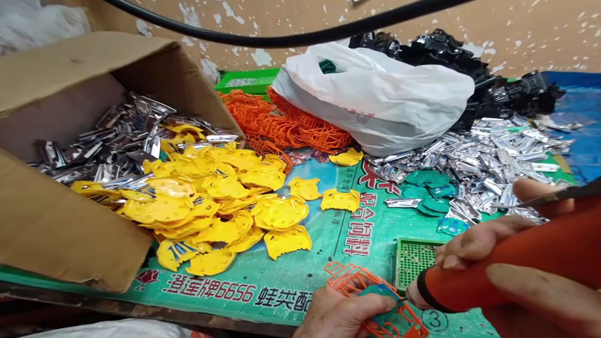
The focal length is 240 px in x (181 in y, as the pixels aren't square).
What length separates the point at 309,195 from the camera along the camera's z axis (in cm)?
43.7

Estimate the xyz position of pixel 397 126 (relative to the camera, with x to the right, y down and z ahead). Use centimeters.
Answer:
(17.0, -9.7, 41.6)

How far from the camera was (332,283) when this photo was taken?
0.754ft

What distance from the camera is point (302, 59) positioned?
1.490 feet

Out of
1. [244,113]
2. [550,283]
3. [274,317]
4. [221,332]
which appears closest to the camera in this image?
[550,283]

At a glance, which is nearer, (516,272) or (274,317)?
(516,272)

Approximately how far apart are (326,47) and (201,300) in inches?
21.62

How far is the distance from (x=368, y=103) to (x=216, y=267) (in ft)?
1.332

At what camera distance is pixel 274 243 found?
35.3cm

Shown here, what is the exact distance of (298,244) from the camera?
346mm

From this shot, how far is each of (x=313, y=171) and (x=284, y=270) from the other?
0.869 feet

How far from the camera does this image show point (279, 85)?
0.554 metres

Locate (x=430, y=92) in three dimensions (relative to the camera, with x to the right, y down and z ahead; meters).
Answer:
(0.203, -0.158, 0.375)

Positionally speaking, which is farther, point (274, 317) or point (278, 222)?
point (278, 222)

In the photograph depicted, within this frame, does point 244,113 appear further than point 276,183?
Yes

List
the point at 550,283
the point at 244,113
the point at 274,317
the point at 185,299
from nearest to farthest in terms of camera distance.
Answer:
the point at 550,283, the point at 274,317, the point at 185,299, the point at 244,113

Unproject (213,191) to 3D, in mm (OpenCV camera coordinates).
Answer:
(-133, 51, 396)

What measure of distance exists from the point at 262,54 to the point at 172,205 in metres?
0.729

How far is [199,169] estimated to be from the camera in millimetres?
456

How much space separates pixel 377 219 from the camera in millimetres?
363

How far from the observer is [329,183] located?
1.513ft

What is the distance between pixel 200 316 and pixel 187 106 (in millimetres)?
490

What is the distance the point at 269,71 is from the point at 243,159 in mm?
564
